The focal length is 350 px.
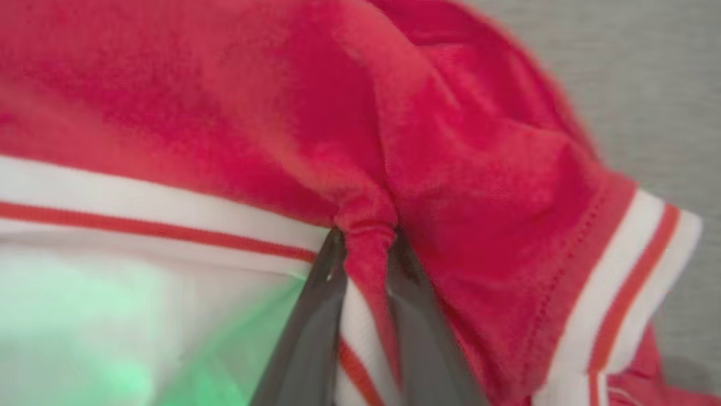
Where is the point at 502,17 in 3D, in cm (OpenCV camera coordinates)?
(5.0, -6.6, 11.6)

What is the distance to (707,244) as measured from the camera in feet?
0.354

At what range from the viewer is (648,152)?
11.0 cm

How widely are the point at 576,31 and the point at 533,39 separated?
17 mm

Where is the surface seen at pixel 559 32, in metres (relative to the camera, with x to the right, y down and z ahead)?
(0.071, -0.060, 0.115)

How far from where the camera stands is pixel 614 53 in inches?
4.49

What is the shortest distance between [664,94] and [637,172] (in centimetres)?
3.1

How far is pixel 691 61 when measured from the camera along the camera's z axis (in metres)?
0.114

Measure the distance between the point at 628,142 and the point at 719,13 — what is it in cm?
7.1

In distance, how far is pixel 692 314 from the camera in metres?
0.107

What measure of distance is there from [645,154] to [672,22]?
5.5 centimetres

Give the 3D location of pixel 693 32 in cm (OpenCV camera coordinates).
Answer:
(12.4, -6.3, 11.5)

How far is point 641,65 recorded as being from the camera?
113mm

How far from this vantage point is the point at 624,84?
113 millimetres

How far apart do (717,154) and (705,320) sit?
0.056 metres

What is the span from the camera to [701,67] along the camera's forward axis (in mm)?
113

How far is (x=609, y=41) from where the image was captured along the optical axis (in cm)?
11.5
